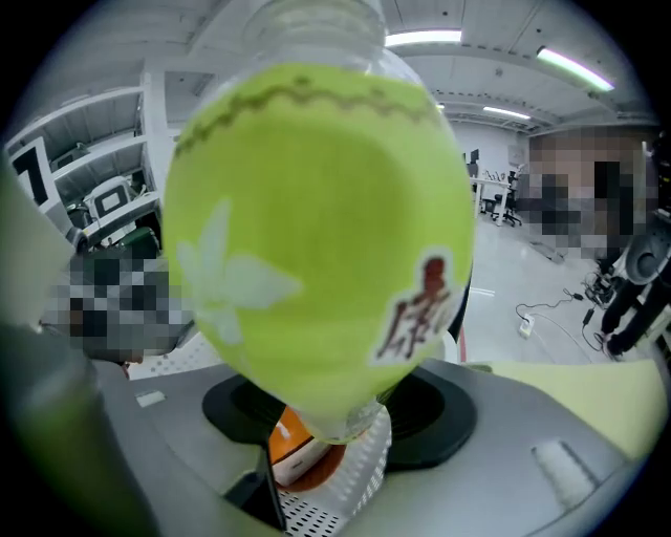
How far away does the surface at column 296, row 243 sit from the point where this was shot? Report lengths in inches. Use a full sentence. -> The z-distance from the camera to the surface at column 296, row 243 is 2.5in.
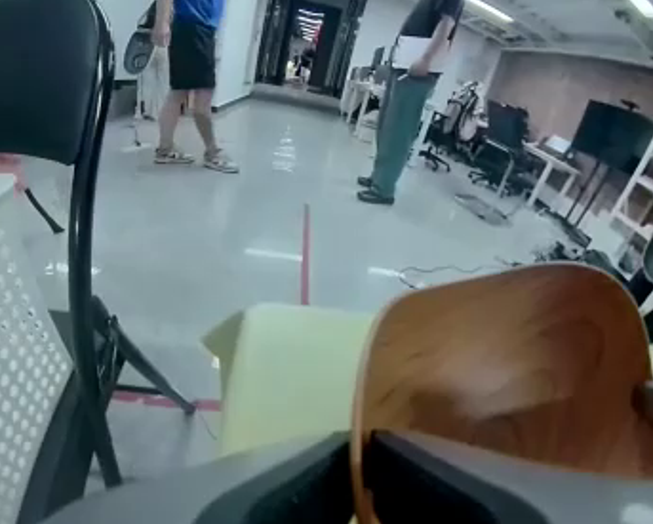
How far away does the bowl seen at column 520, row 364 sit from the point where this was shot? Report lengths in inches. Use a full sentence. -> The z-distance from the camera to the bowl seen at column 520, row 364 is 5.5in.
